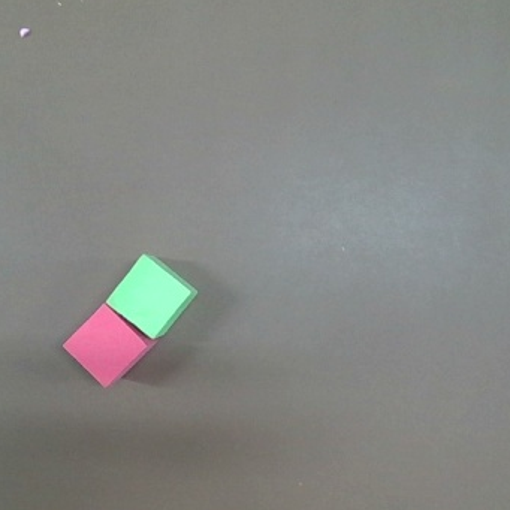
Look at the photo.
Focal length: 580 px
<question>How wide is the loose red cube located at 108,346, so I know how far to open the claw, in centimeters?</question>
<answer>6.2 cm</answer>
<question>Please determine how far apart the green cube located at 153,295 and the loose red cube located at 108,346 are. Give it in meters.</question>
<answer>0.066 m</answer>
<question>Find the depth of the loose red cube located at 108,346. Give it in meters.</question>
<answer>0.557 m</answer>
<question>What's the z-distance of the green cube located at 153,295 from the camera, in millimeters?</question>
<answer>551 mm</answer>
